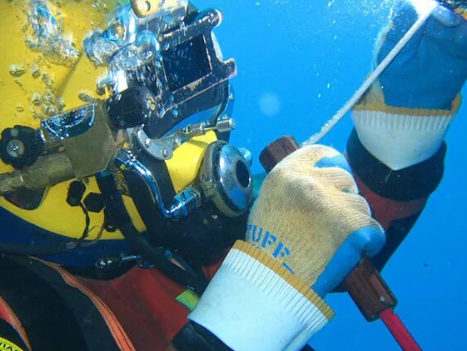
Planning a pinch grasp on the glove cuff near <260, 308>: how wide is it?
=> 10.4 cm.
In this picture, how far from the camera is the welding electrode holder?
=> 56.0 cm.
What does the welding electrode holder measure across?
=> 4.0 cm.
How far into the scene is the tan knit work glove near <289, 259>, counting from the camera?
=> 50.7 cm.
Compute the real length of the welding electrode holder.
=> 21.1 cm.
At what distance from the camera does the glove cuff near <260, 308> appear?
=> 48.1 cm.
